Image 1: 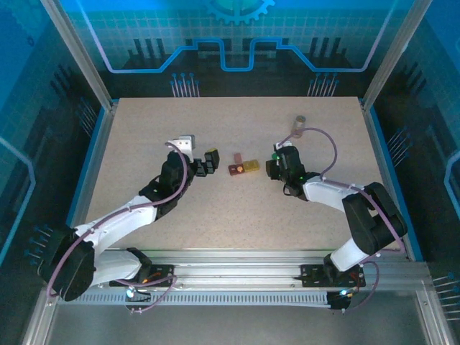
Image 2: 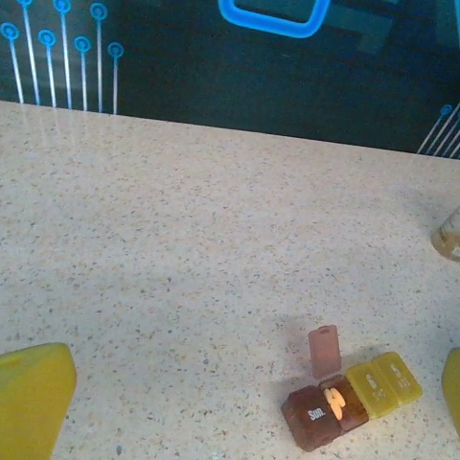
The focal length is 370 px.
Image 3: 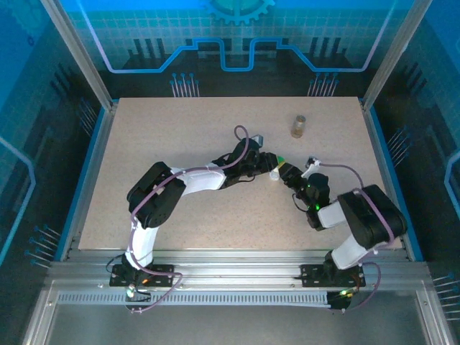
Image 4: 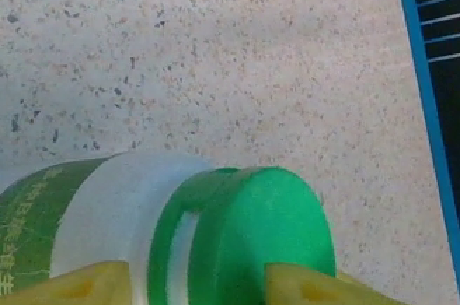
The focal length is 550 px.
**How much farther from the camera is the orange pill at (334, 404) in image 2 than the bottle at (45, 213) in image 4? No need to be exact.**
16 cm.

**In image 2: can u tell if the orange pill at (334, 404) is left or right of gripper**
Right.

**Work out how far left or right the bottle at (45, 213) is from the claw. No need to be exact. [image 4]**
3 cm left.

